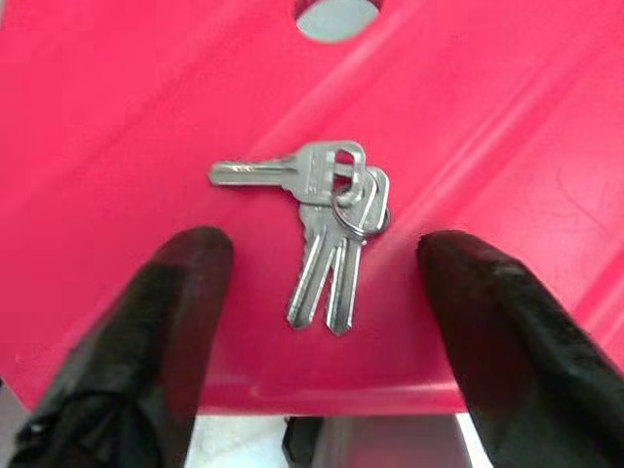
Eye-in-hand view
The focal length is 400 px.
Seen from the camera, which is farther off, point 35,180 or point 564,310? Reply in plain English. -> Point 35,180 is deeper.
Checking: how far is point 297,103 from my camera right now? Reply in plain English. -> Around 120 mm.
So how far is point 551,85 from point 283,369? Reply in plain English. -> ~109 mm
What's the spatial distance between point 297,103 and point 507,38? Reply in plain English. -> ~65 mm
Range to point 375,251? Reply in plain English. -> The depth is 104 mm.
